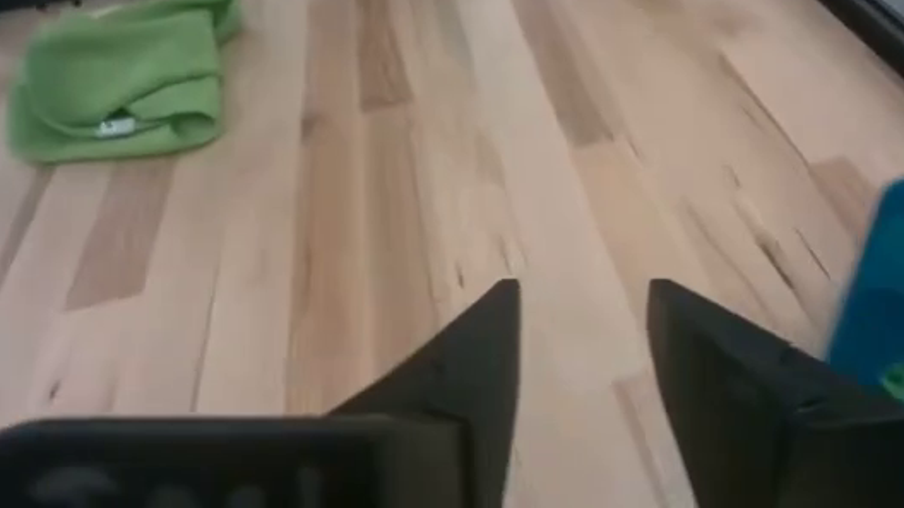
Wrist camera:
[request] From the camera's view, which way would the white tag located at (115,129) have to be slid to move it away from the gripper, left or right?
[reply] left
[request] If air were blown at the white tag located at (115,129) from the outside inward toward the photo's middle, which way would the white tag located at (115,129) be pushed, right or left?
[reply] right
